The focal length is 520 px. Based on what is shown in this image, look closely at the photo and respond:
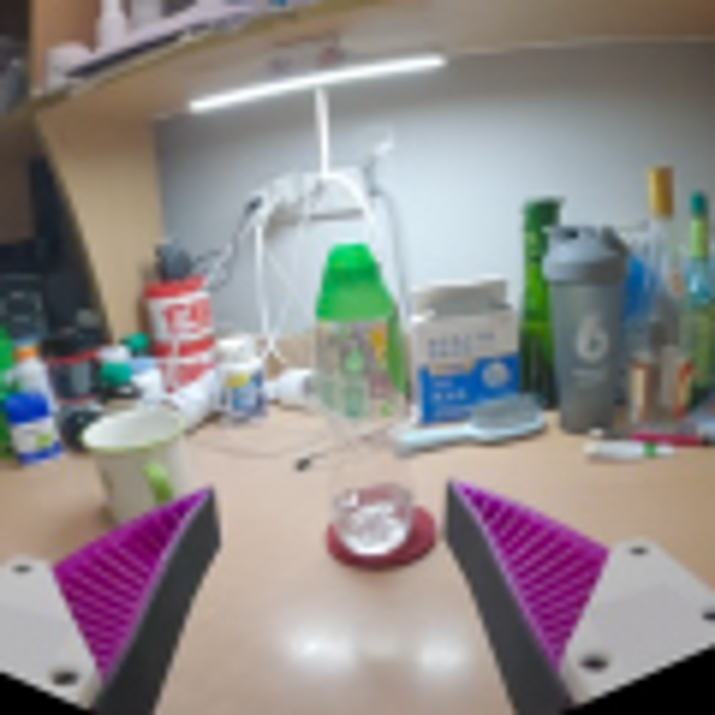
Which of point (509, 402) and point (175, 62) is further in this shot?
point (509, 402)

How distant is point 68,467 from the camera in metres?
0.554

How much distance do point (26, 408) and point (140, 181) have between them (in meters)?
0.412

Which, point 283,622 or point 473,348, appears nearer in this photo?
point 283,622

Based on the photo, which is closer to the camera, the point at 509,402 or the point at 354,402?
the point at 354,402

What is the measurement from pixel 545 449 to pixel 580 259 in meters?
0.198

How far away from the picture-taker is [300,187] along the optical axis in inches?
32.01

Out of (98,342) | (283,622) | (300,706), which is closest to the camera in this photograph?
(300,706)

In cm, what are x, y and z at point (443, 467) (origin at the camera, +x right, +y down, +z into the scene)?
(8.7, 11.2, 51.4)

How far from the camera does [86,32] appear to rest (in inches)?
22.70

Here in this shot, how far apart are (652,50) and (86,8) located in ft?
2.843

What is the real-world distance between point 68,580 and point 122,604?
0.014 m

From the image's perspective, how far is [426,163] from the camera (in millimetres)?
773

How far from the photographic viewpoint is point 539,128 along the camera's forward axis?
70.0cm

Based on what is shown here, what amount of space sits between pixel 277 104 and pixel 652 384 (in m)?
0.709

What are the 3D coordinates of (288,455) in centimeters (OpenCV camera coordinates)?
(-7.5, 11.1, 57.6)

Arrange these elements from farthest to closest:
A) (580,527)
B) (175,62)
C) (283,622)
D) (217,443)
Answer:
(217,443) → (175,62) → (580,527) → (283,622)

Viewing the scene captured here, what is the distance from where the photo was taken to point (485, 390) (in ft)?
1.979

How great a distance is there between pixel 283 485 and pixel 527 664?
1.456 feet

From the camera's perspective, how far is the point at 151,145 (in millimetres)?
765

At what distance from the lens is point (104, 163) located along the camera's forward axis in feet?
2.203

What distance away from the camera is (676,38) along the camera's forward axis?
48.4 centimetres

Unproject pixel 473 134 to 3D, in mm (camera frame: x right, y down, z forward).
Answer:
(183, -337, 735)
